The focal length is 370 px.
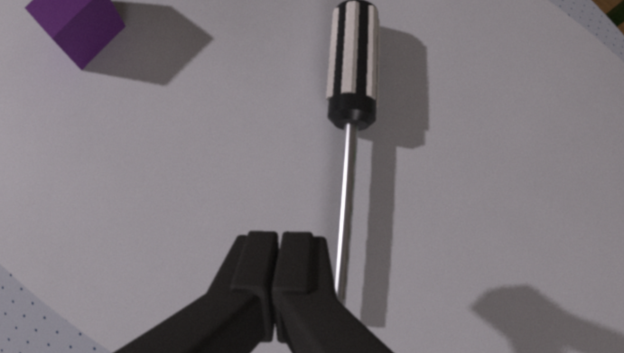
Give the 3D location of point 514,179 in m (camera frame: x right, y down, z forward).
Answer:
(0.100, 0.002, 0.165)

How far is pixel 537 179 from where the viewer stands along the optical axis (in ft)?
0.546

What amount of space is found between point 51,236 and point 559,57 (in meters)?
0.291

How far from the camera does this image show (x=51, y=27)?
0.399 feet

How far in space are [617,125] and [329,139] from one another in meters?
0.193

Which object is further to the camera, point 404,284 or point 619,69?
point 619,69

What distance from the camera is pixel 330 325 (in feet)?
0.186

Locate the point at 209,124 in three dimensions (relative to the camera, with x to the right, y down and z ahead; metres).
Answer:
(-0.044, -0.022, 0.153)

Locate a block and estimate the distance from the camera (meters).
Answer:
(77,14), 0.124 meters

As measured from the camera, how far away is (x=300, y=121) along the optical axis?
0.518 feet

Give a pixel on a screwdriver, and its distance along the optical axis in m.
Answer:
(351, 108), 0.140 m

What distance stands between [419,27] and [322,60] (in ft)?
0.185

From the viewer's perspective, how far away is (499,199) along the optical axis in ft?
0.530

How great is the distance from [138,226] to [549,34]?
0.825 feet

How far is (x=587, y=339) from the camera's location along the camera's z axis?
153 mm

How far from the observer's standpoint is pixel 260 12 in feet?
0.547

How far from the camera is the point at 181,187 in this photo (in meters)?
0.147
